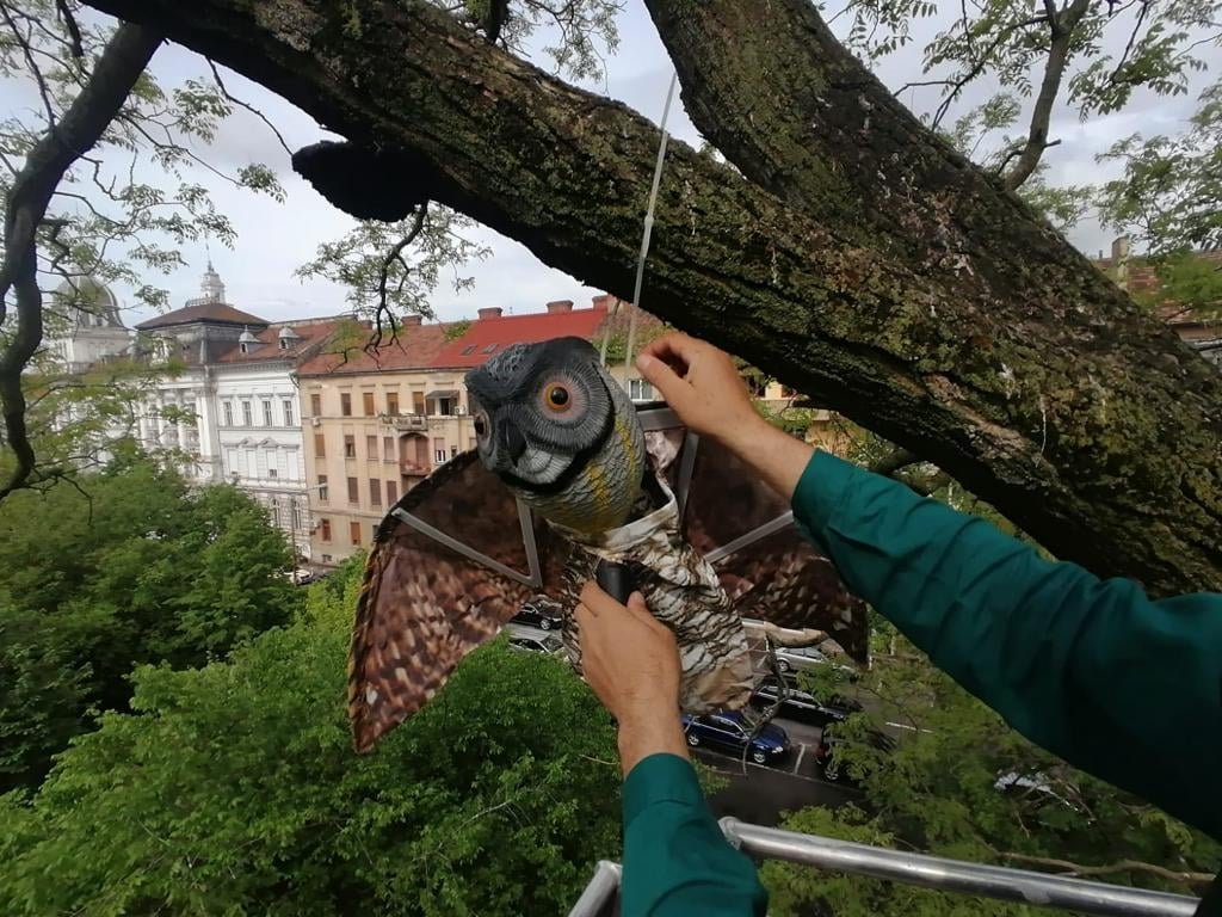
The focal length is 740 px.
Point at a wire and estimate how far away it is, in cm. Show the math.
Position in the image: (646, 237)
Endpoints: (625, 388), (674, 72)
Size in the image = √((674 − 625)² + (388 − 72)²) = 320 px
True size ≈ 37.6 cm
Depth = focal length × true size ÷ size in the image = 740 × 37.6 ÷ 320 = 87.0 cm
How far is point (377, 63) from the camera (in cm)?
96.0
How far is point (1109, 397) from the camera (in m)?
0.89
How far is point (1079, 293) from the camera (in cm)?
102.7
